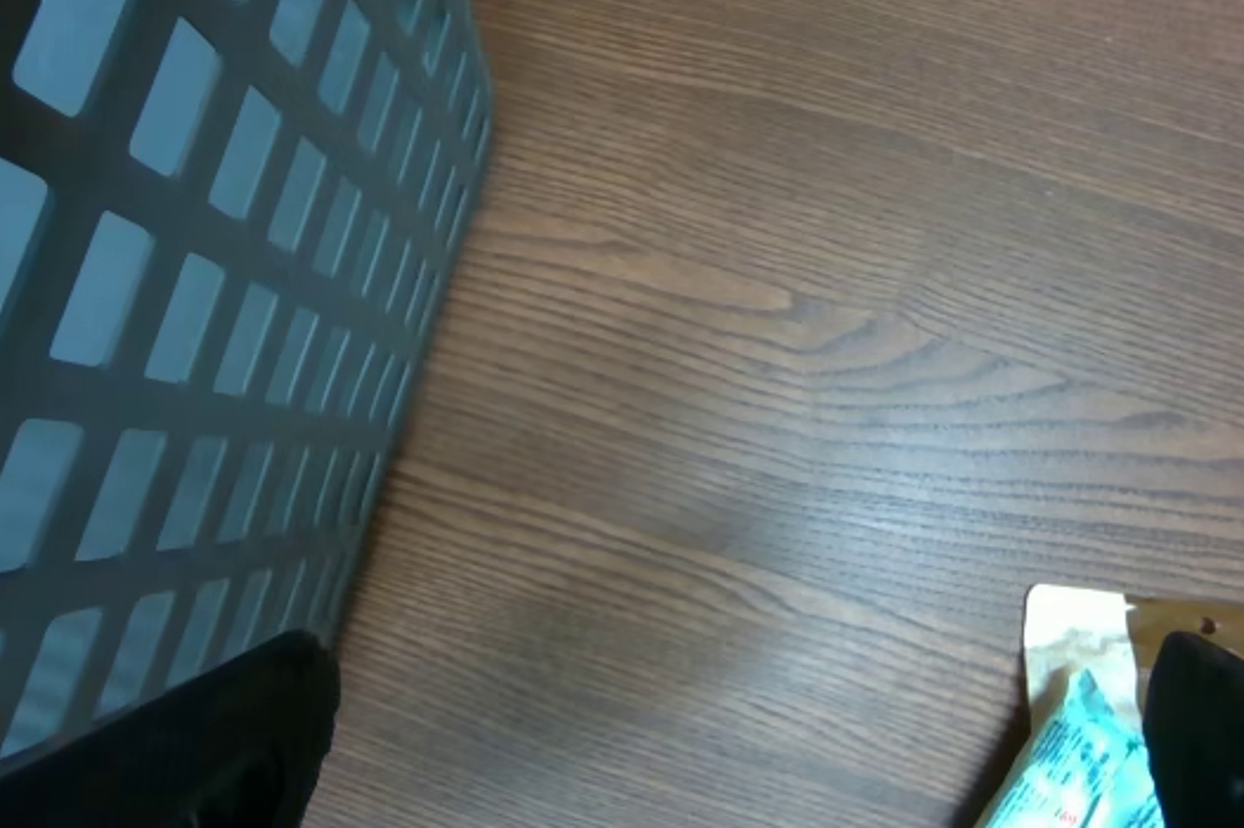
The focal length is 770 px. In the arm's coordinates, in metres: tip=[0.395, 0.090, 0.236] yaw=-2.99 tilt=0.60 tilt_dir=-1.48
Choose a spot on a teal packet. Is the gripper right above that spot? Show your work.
Teal packet: pixel (1081, 772)
Spot straight below the gripper: (702, 563)
Gap right in the picture ≈ 0.148 m
Gap up in the picture ≈ -0.078 m
Picture right, in the arm's axes = (cos(yaw), sin(yaw)) = (cos(-2.99), sin(-2.99)) = (-0.989, -0.151)
Picture up, in the arm's axes = (-sin(yaw), cos(yaw)) = (0.151, -0.989)
Move = gap right * picture right + gap up * picture up = 0.148 * (-0.989, -0.151) + (-0.078) * (0.151, -0.989) = (-0.158, 0.055) m
New position = tip + move = (0.395, 0.090) + (-0.158, 0.055) = (0.237, 0.145) m
Distance to move = sqrt((-0.158)^2 + 0.055^2) = 0.167 m
Lined up (within 0.02 m)? 0.167 >= 0.02, so no
